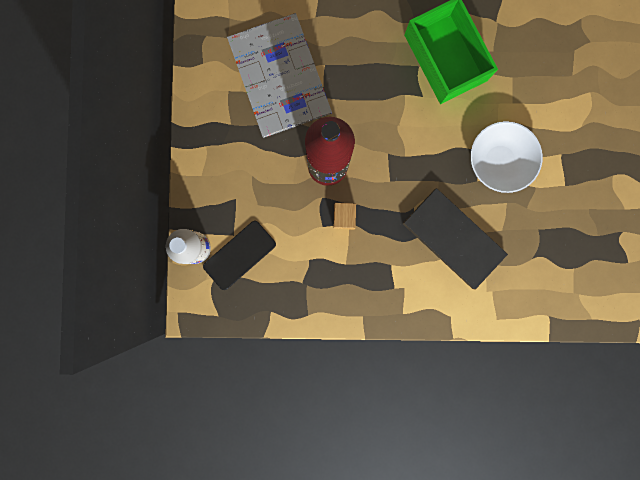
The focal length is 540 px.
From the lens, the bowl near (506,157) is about 1176 mm away.
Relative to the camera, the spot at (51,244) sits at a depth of 1782 mm.
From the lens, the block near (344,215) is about 1131 mm away.
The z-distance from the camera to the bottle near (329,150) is 908 mm.
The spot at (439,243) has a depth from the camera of 1144 mm.
